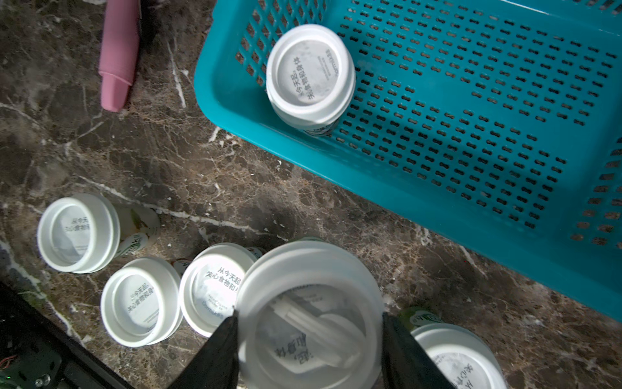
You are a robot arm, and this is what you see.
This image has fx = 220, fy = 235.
1. What's the actual width across the yogurt cup @ [309, 69]? Tell me briefly.
Around 0.070 metres across.
2. Work out how far the basket is from the camera's viewpoint. Tell me briefly.
Roughly 0.220 metres.
3. How much distance separates the camera from the pink slim bottle? Tell me briefly.
Somewhere near 0.258 metres.
4. Tell me the distance between the camera and the yogurt cup @ [309, 69]. Answer in a sentence.
Its depth is about 0.176 metres.
